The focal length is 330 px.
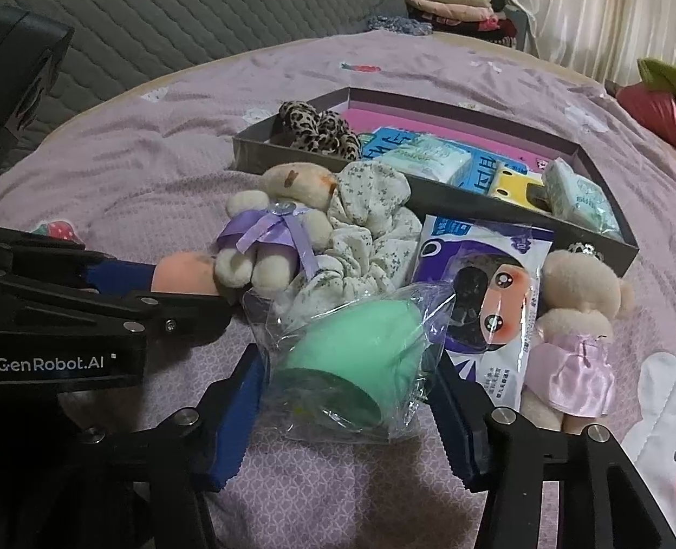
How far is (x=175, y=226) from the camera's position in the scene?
8.18 inches

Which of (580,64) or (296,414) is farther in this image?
(580,64)

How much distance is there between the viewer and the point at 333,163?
8.09 inches

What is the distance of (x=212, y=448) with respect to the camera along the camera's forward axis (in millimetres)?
67

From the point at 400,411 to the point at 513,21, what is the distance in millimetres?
2785

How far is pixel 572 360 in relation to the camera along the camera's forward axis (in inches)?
4.55

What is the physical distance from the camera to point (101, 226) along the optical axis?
8.19 inches

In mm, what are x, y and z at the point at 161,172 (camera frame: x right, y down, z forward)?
(-151, -85, 247)

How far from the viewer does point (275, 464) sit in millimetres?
111

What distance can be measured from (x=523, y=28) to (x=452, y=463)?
9.254ft

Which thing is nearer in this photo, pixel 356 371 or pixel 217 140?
pixel 356 371

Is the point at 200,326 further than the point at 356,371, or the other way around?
the point at 200,326

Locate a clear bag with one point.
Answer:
[355, 358]

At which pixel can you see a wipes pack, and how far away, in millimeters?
[483,293], 143 millimeters

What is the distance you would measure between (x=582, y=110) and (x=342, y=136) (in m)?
0.572

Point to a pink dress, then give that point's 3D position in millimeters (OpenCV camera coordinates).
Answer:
[573,376], at (100, 44, 112)

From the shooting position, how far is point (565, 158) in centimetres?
30.9

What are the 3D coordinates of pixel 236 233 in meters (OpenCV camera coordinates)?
(-0.049, -0.020, 0.155)

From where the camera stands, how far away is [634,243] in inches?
5.99

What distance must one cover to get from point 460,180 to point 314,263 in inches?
5.55
